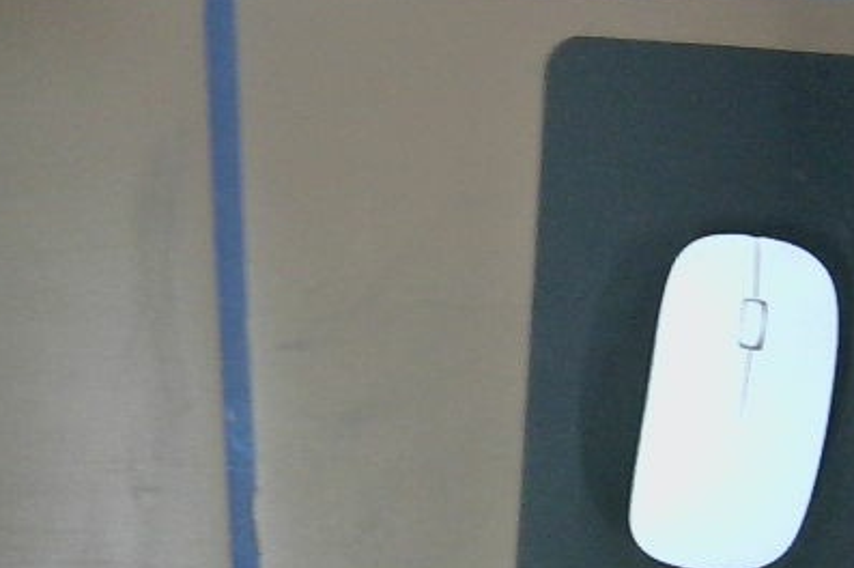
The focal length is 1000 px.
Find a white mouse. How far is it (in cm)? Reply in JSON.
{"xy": [743, 366], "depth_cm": 31.7}
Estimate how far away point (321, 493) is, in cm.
34.3
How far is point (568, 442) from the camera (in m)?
0.342
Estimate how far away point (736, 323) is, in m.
0.315
